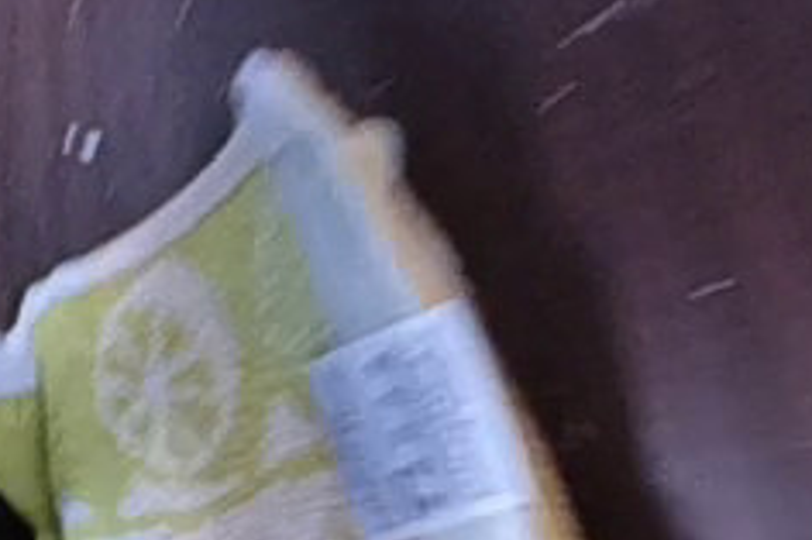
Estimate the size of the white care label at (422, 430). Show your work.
Actual size ≈ 3.1 cm
Endpoints: (386, 328), (456, 523)
Size in the image = √((456 − 386)² + (523 − 328)²) = 207 px
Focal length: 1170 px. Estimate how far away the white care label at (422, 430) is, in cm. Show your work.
Distance = focal length × actual size / size in the image = 1170 × 3.1 / 207 = 17.5 cm
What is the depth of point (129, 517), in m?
0.205
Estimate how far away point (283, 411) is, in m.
0.190
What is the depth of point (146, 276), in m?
0.207
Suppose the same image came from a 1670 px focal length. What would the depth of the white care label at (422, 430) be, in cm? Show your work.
Distance = focal length × actual size / size in the image = 1670 × 3.1 / 207 = 25.0 cm
